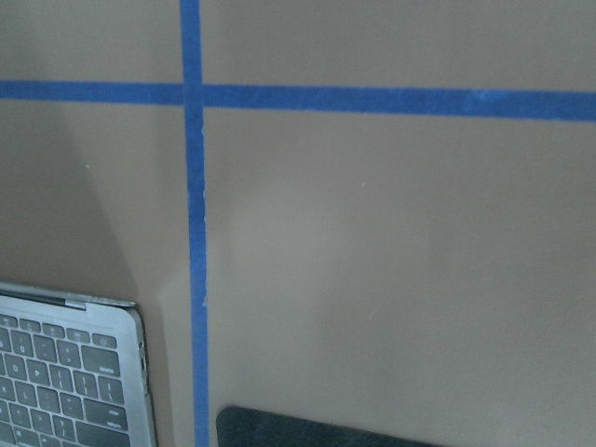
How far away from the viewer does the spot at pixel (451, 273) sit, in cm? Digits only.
18.3
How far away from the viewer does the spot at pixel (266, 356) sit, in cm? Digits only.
22.4
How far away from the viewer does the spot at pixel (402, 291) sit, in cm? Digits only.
19.2
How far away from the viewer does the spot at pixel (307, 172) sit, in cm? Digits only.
19.1
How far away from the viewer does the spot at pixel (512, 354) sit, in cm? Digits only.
18.3
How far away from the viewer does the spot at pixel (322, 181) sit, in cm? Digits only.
19.0
